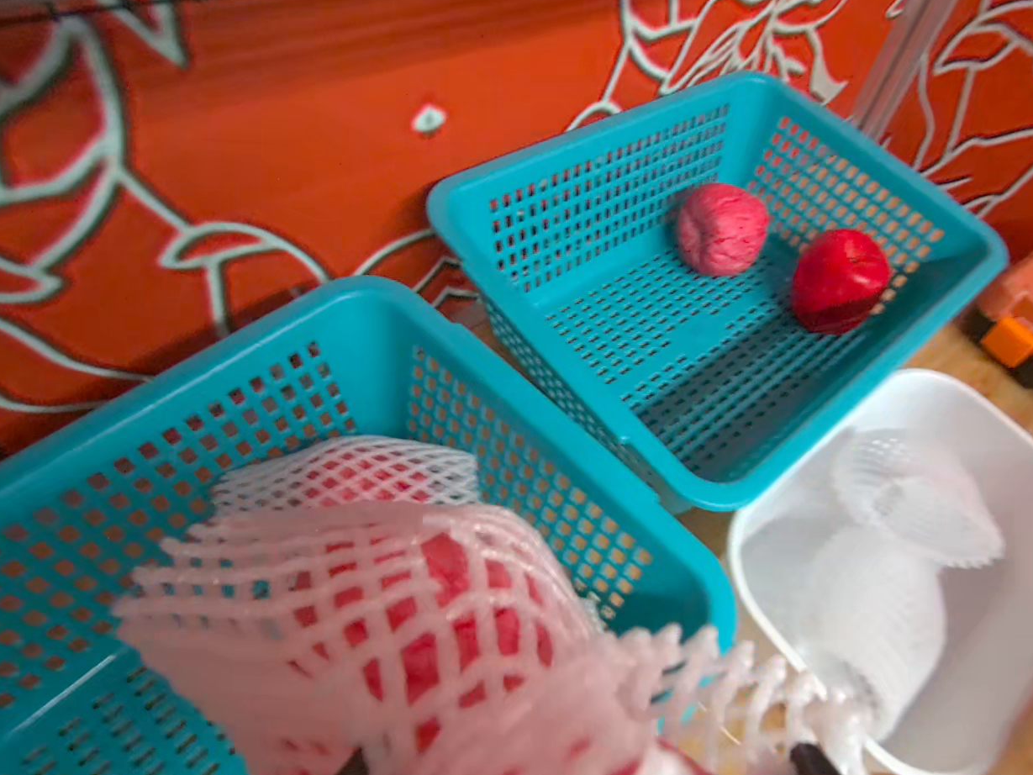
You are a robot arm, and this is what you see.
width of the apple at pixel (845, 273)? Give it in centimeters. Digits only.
6.9

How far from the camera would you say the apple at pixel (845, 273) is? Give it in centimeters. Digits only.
44.5

